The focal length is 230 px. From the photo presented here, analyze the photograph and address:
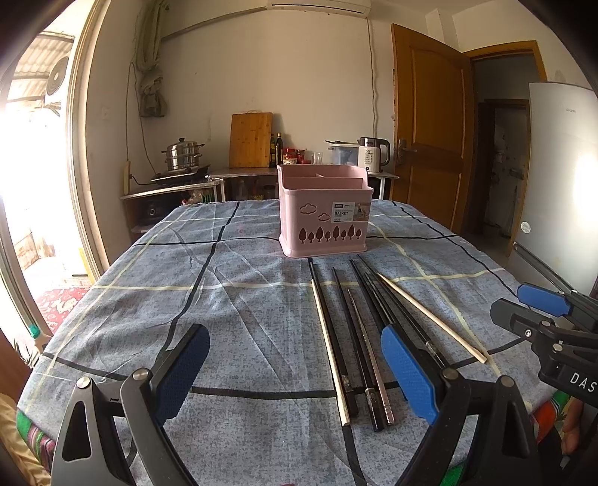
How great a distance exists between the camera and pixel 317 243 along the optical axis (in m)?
0.372

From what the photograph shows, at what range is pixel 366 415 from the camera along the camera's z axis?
0.142 m

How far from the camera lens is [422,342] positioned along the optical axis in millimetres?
204

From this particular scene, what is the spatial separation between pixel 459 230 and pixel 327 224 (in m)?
1.898

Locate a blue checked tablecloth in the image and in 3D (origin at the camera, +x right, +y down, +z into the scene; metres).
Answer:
[232,299], at (-0.077, 0.046, 0.269)

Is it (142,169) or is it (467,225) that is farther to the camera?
(467,225)

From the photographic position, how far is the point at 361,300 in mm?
272

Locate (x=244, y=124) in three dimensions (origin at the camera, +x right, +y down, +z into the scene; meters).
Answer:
(-0.386, -1.018, 1.459)

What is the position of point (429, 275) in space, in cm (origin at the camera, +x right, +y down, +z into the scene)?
(20.4, 2.1, 30.9)

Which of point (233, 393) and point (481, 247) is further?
point (481, 247)

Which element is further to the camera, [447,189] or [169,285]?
[447,189]

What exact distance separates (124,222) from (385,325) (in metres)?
1.661

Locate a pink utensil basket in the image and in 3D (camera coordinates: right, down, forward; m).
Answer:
[324, 213], at (0.044, -0.074, 0.348)

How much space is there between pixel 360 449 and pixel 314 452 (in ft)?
0.105

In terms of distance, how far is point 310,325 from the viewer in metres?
0.233

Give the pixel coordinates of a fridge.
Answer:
(561, 168)

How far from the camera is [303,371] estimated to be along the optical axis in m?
0.182

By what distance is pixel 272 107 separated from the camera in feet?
4.755

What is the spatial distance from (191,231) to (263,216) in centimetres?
17.8

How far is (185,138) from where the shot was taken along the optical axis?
1.476 m

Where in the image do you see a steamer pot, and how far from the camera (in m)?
(183, 154), 1.265 m
